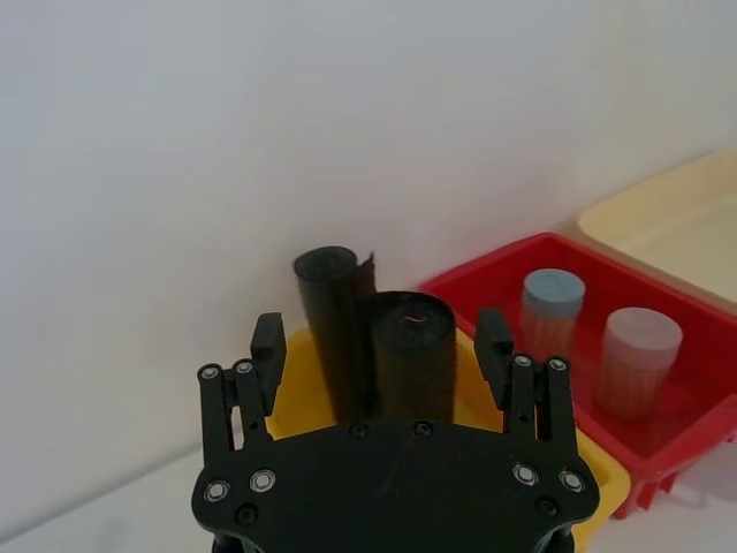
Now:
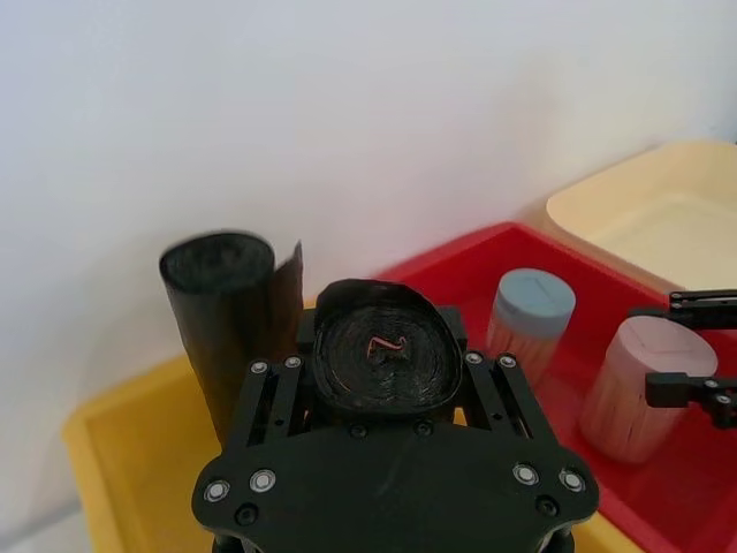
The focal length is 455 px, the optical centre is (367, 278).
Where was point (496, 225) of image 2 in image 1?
[535, 235]
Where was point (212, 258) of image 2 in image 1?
[322, 262]
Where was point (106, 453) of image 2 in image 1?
hidden
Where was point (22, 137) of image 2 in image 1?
[223, 199]
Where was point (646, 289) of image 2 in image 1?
[653, 283]
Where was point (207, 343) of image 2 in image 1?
[320, 311]
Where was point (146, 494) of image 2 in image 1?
[278, 421]
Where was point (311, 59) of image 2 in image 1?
[380, 134]
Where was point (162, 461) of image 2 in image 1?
[287, 400]
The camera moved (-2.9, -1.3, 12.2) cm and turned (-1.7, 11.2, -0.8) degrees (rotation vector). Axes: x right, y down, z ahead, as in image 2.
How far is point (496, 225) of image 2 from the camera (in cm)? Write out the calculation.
In image 1: (535, 235)
Lens distortion: small
Corrected for the turn = (535, 235) rotated by (1.7, -11.2, 0.8) degrees = (441, 225)
Shift in x = 441 − 496 = -55 px
Pixels from centre = 441 − 367 = 74 px
Depth = (focal length × move right − pixels from centre × move ahead) ÷ shift = (455 × (-2.9) − 74 × 12.2) ÷ (-55) = (-1319.5 − 902.8) ÷ (-55) = -2222.3 ÷ (-55) = 40.4 cm
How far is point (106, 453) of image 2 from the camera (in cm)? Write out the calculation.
In image 1: hidden, so can't triangulate
Depth by eye ≈ 24.5 cm
